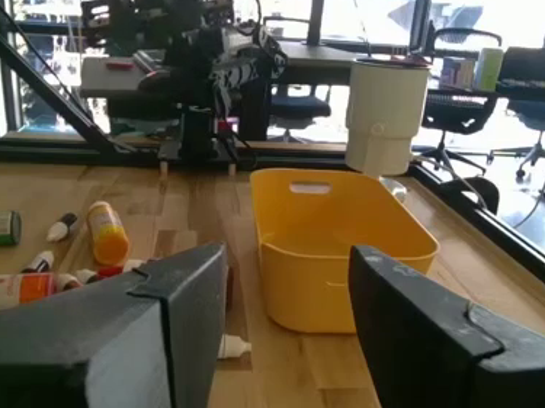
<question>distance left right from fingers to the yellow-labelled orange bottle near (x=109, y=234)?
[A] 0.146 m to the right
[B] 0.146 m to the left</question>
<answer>[B]</answer>
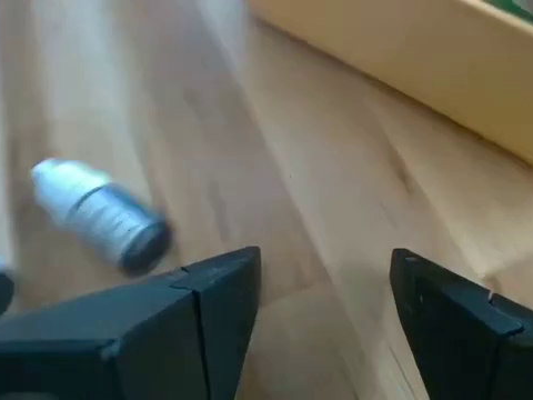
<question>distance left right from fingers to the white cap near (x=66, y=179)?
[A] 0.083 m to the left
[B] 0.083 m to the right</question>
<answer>[A]</answer>
